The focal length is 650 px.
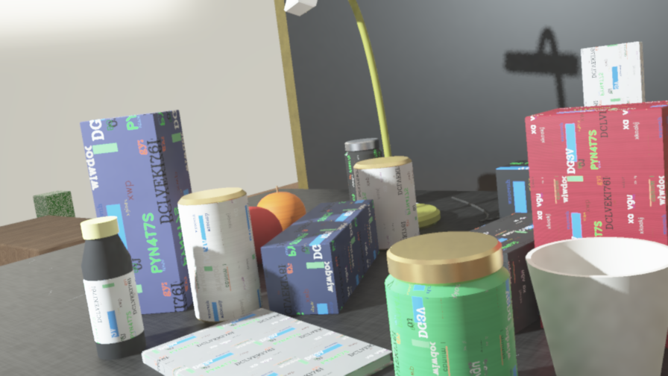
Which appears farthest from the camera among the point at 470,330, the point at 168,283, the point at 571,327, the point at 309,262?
the point at 168,283

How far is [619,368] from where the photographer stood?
15.52 inches

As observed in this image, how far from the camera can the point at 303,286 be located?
1.998 ft

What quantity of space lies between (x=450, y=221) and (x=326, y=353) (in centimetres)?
46.7

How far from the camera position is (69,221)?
6.696 feet

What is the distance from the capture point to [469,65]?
3.974 feet

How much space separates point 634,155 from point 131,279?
0.416 meters

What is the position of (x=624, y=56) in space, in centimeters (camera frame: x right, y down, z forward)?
(35.6, -16.1, 79.5)

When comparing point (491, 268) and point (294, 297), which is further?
point (294, 297)

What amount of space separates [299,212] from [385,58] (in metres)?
0.531

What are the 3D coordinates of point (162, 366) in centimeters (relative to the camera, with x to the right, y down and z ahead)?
(-13.7, 14.2, 51.6)

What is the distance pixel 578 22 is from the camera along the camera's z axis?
1069 mm

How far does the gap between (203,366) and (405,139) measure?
90.3 cm

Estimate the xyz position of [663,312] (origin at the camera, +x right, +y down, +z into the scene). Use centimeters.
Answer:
(19.9, 7.5, 39.1)

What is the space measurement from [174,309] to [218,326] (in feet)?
0.342

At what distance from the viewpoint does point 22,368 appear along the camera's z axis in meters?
0.568

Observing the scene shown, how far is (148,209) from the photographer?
2.148ft

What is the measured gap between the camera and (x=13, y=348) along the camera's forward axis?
2.042ft

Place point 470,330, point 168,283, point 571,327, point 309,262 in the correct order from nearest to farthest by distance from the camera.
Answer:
point 470,330
point 571,327
point 309,262
point 168,283

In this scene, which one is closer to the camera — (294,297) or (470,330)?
(470,330)

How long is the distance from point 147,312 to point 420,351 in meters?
0.392

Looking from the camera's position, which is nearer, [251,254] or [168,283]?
[251,254]

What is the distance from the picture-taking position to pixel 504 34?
1.156m
